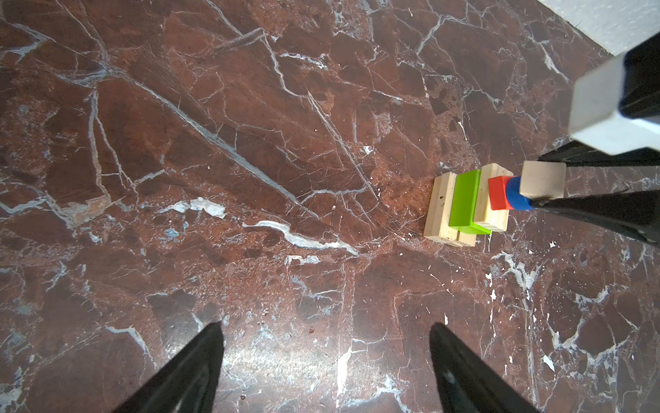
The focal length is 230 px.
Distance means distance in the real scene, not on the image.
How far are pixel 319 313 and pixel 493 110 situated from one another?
0.370 metres

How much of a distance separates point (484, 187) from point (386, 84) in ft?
0.541

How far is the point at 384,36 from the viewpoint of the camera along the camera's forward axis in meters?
0.306

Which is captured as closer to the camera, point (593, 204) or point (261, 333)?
point (593, 204)

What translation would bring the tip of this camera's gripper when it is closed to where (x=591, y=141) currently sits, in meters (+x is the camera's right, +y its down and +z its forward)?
(0.125, -0.079, 0.015)

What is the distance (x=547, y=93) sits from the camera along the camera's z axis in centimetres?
39.3

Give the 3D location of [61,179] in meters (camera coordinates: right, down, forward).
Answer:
(-0.224, -0.021, 0.194)

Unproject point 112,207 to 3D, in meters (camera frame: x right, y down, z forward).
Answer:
(-0.189, 0.001, 0.202)

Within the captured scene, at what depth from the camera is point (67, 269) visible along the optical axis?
0.619 ft

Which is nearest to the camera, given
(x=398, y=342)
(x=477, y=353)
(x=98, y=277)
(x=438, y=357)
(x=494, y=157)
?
(x=438, y=357)

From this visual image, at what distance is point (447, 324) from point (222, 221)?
0.936ft

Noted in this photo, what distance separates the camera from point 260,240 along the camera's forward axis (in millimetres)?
235

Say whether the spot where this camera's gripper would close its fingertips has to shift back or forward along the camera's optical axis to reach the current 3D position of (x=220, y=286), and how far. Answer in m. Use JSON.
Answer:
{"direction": "forward", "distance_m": 0.126}

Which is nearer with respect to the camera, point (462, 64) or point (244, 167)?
point (244, 167)

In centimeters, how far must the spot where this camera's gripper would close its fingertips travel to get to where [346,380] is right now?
19.4

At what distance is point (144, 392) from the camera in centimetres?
6.3

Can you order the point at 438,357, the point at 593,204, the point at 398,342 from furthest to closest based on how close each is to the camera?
1. the point at 398,342
2. the point at 593,204
3. the point at 438,357

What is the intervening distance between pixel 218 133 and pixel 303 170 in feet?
0.301

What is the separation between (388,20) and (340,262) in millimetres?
303

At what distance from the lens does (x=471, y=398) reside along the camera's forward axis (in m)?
0.069

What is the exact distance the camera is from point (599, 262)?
0.387 meters

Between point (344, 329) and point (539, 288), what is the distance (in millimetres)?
307

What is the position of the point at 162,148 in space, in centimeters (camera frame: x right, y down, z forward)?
(-15.6, -5.0, 21.8)

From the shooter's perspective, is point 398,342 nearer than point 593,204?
No

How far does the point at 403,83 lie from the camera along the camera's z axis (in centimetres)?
30.6

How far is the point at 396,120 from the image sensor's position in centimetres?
29.7

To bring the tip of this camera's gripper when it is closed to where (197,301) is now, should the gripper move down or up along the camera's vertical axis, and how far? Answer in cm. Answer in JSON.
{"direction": "down", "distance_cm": 3.1}
